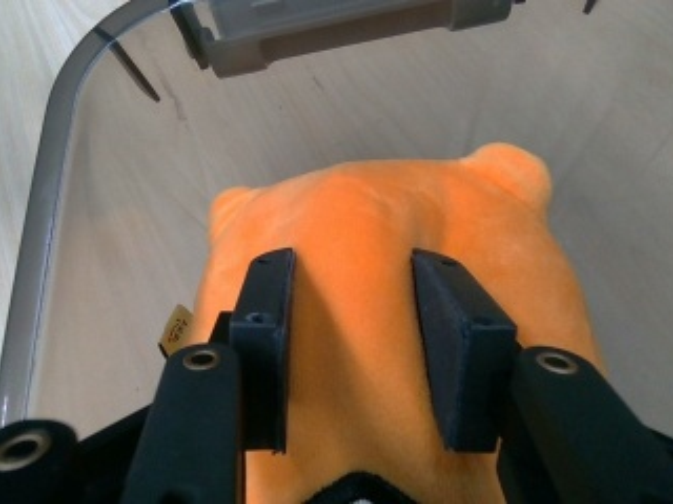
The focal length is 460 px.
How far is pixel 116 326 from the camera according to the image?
229mm

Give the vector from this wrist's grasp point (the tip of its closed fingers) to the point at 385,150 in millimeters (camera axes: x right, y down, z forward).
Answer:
(24, -63, 132)

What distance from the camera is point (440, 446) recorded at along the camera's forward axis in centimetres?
8.2

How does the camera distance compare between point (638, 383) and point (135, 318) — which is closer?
point (638, 383)

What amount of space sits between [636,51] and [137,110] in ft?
0.923

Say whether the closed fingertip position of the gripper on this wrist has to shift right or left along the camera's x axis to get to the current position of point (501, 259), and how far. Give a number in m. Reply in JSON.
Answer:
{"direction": "right", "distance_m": 0.040}

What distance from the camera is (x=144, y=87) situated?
0.931 ft

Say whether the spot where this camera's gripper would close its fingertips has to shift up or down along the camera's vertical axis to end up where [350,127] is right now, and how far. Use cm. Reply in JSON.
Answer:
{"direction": "up", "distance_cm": 7.8}

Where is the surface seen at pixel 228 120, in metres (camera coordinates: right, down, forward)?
(-0.064, -0.078, 0.266)

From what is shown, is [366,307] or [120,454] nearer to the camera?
[120,454]

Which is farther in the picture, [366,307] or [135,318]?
[135,318]

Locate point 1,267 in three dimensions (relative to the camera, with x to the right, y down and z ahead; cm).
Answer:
(-19.5, 0.9, 25.1)

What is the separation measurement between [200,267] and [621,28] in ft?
0.841

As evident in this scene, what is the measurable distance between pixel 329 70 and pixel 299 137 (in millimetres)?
48

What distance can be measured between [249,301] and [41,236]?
50mm

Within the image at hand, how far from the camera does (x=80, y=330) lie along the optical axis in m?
0.231

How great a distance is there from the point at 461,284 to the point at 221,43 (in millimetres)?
99

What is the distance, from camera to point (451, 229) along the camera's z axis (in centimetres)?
13.0

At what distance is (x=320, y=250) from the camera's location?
10.9cm

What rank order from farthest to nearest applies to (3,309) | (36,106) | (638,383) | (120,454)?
(36,106)
(3,309)
(638,383)
(120,454)

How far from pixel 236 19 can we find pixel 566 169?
0.571 ft

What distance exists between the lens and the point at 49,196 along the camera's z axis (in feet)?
0.334

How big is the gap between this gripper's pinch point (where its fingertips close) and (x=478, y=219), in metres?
0.047

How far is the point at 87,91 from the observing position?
0.385 ft

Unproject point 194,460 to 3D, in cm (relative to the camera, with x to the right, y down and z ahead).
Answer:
(-1.6, 2.4, 5.0)

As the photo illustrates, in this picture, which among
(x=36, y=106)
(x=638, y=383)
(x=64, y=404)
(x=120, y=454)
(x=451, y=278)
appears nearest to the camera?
(x=120, y=454)

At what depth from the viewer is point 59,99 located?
11.4cm
